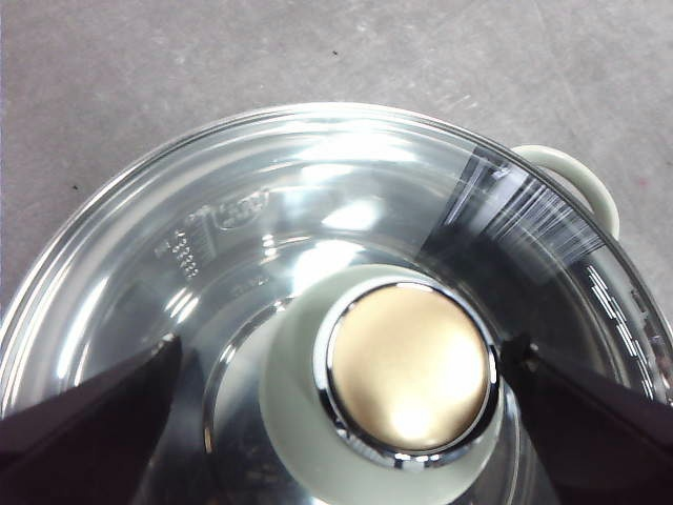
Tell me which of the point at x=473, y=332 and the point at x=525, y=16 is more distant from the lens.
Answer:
the point at x=525, y=16
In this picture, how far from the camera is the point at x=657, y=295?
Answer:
36.1 cm
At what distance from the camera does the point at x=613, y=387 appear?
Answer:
9.8 cm
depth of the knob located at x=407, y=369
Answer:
11.6 cm
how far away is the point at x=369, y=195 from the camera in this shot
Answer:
22.0 cm
